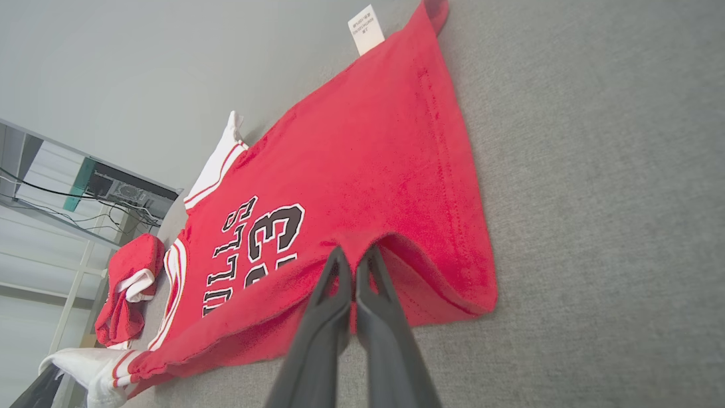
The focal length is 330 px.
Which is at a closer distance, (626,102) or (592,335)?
(592,335)

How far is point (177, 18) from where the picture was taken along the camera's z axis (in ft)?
1.952

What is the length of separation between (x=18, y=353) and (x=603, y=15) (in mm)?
2464

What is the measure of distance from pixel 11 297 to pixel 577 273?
2384mm

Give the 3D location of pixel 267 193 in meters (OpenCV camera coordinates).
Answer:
(-0.092, -0.011, 0.315)

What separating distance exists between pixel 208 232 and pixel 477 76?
33.1cm

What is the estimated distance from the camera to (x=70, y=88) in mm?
736

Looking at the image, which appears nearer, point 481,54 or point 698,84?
point 698,84

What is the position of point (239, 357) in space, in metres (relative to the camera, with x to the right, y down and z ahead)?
(-0.095, 0.119, 0.251)

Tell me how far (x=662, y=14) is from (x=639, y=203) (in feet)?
0.333

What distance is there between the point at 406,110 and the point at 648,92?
125 mm

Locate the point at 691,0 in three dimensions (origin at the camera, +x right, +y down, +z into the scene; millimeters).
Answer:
(154, -95, 147)

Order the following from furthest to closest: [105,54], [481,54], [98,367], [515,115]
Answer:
[105,54] → [98,367] → [481,54] → [515,115]

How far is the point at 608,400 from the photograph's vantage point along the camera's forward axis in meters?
0.113

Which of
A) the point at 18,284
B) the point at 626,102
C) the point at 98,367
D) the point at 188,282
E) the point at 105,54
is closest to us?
the point at 626,102

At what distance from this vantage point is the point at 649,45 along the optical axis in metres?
0.151

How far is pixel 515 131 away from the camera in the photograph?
0.582 ft

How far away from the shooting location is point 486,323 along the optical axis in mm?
147

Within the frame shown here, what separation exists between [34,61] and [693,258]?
3.514 ft

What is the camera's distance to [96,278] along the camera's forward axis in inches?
71.02

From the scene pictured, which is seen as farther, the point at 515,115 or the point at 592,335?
the point at 515,115

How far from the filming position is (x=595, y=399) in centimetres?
11.6

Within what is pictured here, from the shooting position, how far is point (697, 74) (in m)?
0.133
